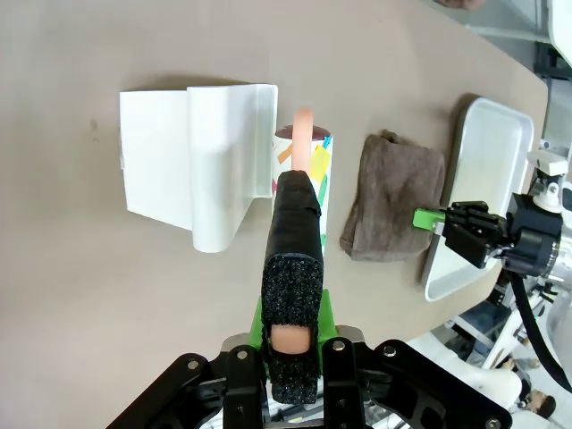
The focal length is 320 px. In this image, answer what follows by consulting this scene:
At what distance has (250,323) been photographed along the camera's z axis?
1.270 ft

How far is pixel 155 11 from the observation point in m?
0.199

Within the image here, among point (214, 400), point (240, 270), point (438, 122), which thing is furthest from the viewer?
point (438, 122)

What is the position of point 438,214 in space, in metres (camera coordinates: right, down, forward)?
(0.168, -0.019, 0.345)

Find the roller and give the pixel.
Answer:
(315, 179)

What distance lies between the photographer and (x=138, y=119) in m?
0.216

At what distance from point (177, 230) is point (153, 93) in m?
0.133

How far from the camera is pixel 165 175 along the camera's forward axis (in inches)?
8.79

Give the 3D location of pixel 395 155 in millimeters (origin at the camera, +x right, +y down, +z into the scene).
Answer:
(118, -85, 348)

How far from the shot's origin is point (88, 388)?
0.308 metres

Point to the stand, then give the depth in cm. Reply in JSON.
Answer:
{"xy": [197, 164], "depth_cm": 18.7}

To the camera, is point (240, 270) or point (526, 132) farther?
point (526, 132)

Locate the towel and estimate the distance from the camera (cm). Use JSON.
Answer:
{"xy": [393, 206], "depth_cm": 37.5}

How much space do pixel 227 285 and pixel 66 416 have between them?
301mm

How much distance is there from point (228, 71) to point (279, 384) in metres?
0.246

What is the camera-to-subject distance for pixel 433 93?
1.238ft

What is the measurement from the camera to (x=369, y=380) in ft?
0.331

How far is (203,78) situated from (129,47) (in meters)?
0.070

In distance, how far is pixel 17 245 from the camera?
215 millimetres
